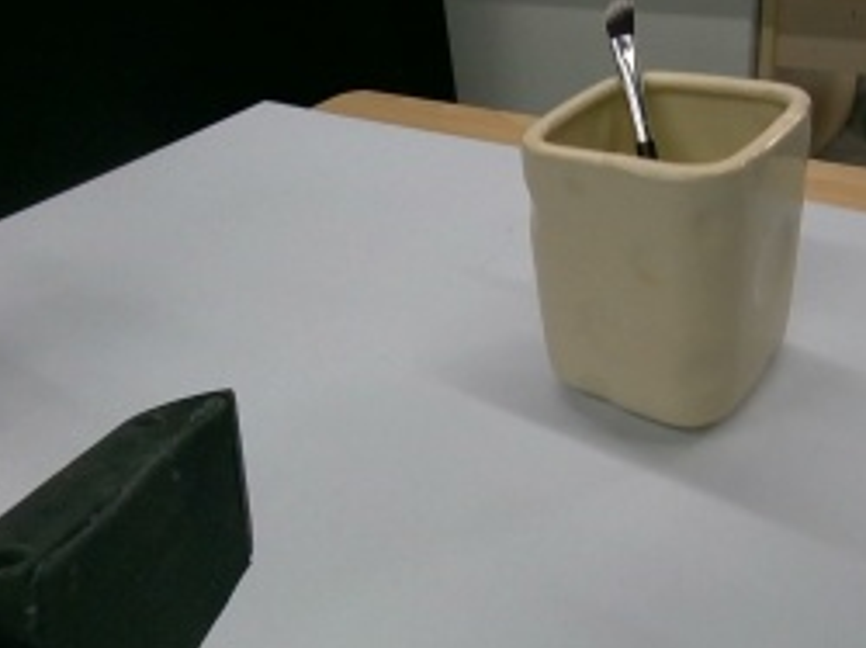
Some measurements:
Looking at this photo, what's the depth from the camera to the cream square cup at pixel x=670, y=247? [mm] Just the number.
230
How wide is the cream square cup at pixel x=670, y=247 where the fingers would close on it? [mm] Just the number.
107
